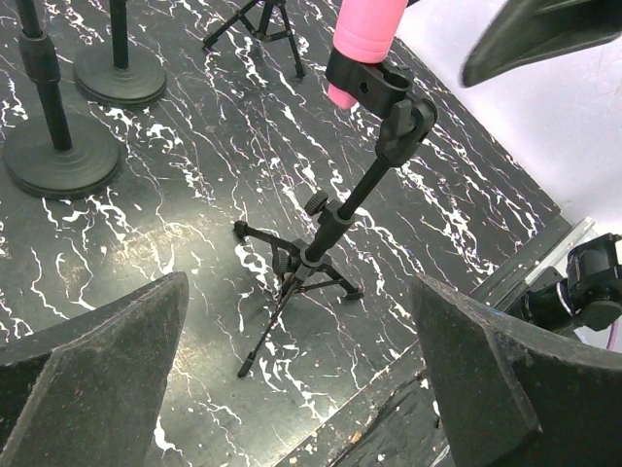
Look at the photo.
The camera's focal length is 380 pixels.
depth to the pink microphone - 0.194m
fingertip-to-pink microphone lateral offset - Right 0.034m
